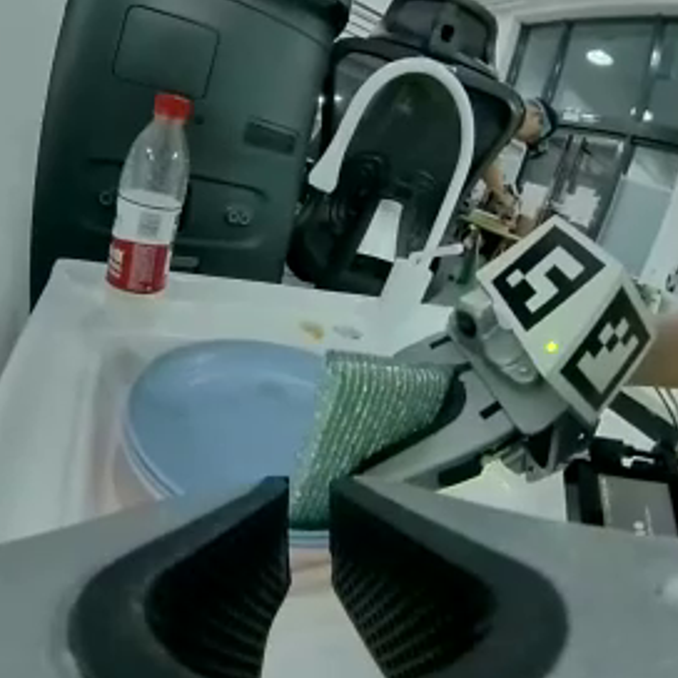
### Quick check: the bottle near (155,165) wider than 3 centimetres?
Yep.

### Estimate the camera's range to the bottle near (155,165). Give it in centimetres. Use a full sentence.
The bottle near (155,165) appears at a camera distance of 32.2 centimetres.

